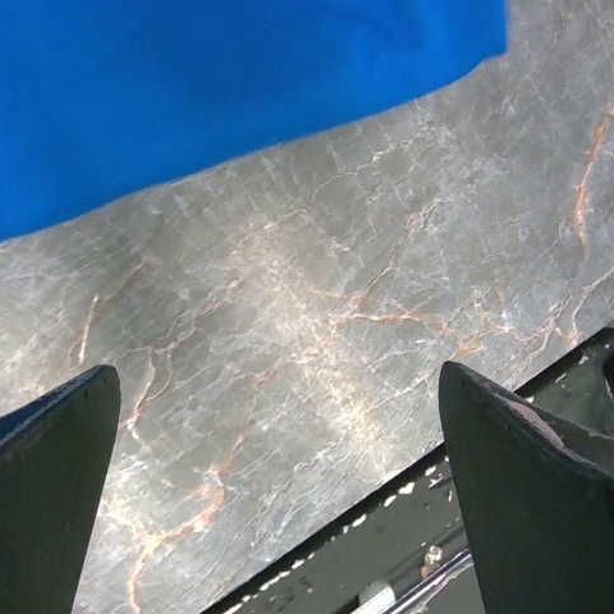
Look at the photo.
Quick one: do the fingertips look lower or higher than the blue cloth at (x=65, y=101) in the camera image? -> lower
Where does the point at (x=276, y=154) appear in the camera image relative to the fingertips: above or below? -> above
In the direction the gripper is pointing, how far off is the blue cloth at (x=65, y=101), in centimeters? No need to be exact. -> 14 centimeters
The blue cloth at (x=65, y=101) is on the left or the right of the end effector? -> left
